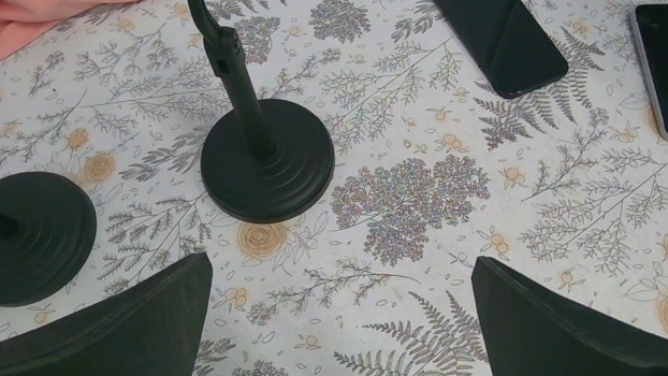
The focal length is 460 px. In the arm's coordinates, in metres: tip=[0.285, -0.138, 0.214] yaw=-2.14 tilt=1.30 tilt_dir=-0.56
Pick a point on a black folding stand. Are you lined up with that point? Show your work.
Black folding stand: pixel (20, 241)
Where the gripper would land if it went straight down: (356, 347)
Gap right in the image ≈ -0.261 m
Gap up in the image ≈ 0.078 m
Image right, in the arm's axes = (cos(yaw), sin(yaw)) = (cos(-2.14), sin(-2.14)) = (-0.539, -0.842)
Image up, in the arm's axes = (-sin(yaw), cos(yaw)) = (0.842, -0.539)
Move = gap right × image right + gap up × image up = -0.261 × (-0.539, -0.842) + 0.078 × (0.842, -0.539) = (0.206, 0.178) m
New position = tip + move = (0.285, -0.138) + (0.206, 0.178) = (0.491, 0.040) m
Distance to move = √(0.206² + 0.178²) = 0.272 m
Lined up (within 0.02 m)? 0.272 ≥ 0.02, so no
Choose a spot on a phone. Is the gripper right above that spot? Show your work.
Phone: pixel (504, 39)
Where the gripper would land if it went straight down: (356, 347)
Gap right in the image ≈ 0.141 m
Gap up in the image ≈ 0.275 m
Image right, in the arm's axes = (cos(yaw), sin(yaw)) = (cos(-2.14), sin(-2.14)) = (-0.539, -0.842)
Image up, in the arm's axes = (-sin(yaw), cos(yaw)) = (0.842, -0.539)
Move = gap right × image right + gap up × image up = 0.141 × (-0.539, -0.842) + 0.275 × (0.842, -0.539) = (0.156, -0.267) m
New position = tip + move = (0.285, -0.138) + (0.156, -0.267) = (0.441, -0.405) m
Distance to move = √(0.156² + (-0.267)²) = 0.309 m
Lined up (within 0.02 m)? 0.309 ≥ 0.02, so no
